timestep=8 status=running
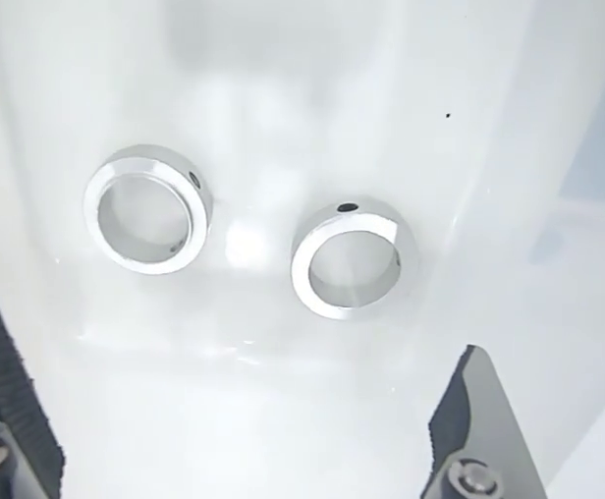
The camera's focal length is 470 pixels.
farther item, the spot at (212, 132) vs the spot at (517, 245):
the spot at (517, 245)
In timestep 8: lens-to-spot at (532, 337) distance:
9.0 in
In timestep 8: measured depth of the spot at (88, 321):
8.5 in
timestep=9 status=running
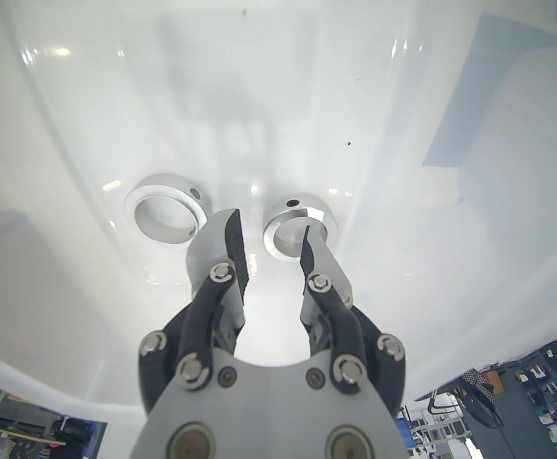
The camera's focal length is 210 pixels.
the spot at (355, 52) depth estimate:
3.5 in
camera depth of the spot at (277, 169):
4.7 in
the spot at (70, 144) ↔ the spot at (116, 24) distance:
2.7 in
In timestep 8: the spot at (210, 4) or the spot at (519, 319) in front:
the spot at (210, 4)
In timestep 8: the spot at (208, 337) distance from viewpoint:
8.6 in
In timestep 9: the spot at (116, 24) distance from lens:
3.0 in
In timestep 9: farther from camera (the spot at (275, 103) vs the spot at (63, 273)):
the spot at (63, 273)
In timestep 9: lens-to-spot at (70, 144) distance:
4.2 in
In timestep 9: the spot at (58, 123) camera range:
3.9 in
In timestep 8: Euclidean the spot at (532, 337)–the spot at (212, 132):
6.7 in
